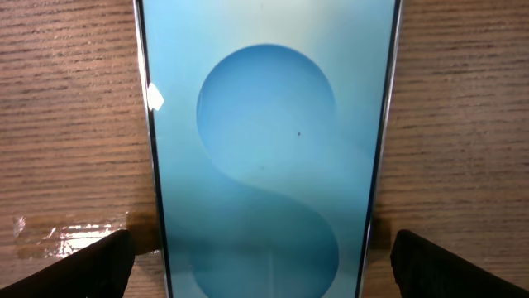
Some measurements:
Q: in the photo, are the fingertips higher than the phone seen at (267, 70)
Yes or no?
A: no
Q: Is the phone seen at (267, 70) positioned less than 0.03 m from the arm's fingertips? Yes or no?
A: no
